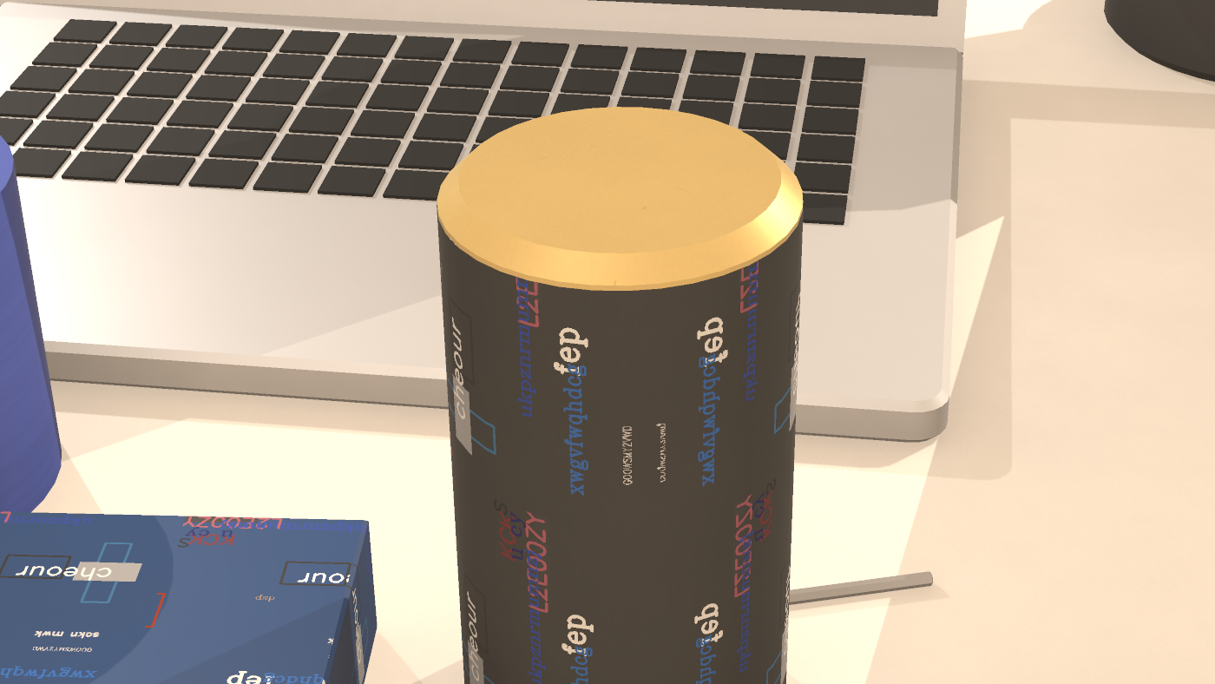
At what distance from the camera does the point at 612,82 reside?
2.299 ft

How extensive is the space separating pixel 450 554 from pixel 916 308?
0.146 metres

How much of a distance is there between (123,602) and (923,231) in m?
0.261

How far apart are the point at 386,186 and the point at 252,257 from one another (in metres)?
0.053

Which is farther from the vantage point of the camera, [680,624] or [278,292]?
[278,292]

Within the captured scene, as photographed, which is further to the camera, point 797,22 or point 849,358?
point 797,22

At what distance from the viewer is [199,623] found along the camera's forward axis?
44.5cm

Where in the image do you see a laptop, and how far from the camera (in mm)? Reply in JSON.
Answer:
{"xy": [344, 131], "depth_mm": 676}

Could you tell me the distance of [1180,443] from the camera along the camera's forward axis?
0.548 m

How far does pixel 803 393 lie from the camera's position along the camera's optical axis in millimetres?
547

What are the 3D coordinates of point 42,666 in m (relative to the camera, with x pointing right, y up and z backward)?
(-0.109, -0.062, -0.434)

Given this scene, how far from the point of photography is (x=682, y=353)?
1.272 feet

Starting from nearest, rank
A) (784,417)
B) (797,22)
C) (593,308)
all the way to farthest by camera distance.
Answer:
(593,308) → (784,417) → (797,22)

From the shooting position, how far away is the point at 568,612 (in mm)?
416

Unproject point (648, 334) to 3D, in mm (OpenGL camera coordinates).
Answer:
(7, 1, -384)

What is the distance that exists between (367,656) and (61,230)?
7.99 inches

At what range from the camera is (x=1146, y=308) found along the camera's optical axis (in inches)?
23.77

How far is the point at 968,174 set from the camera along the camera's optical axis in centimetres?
67.3
